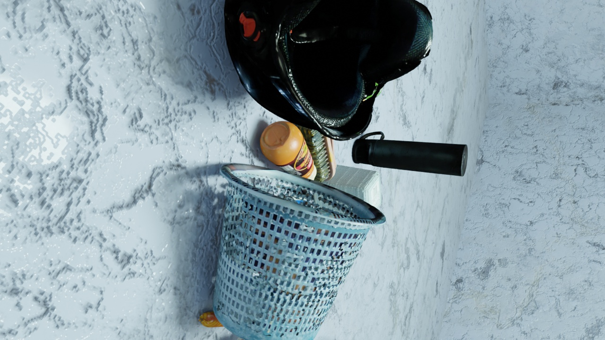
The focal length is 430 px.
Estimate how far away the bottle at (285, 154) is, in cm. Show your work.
Edge pixels: (283, 121), (309, 179)
True span parallel to the image plane: about 10.3 cm
Span in the image = sqrt((309 - 283)^2 + (179 - 121)^2) = 64 px
Depth = focal length * true span / span in the image = 430 * 10.3 / 64 = 69.2 cm
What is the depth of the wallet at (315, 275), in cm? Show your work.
Edge pixels: (324, 252), (324, 304)
True span parallel to the image plane: about 10.6 cm
Span in the image = 304 - 252 = 52 px
Depth = focal length * true span / span in the image = 430 * 10.6 / 52 = 87.7 cm
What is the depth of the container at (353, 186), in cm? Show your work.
Edge pixels: (324, 181), (380, 207)
True span parallel to the image plane: about 12.1 cm
Span in the image = sqrt((380 - 324)^2 + (207 - 181)^2) = 62 px
Depth = focal length * true span / span in the image = 430 * 12.1 / 62 = 83.9 cm
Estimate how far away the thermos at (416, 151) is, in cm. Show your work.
Edge pixels: (353, 145), (467, 162)
True span parallel to the image plane: about 25.6 cm
Span in the image = sqrt((467 - 353)^2 + (162 - 145)^2) = 115 px
Depth = focal length * true span / span in the image = 430 * 25.6 / 115 = 95.7 cm
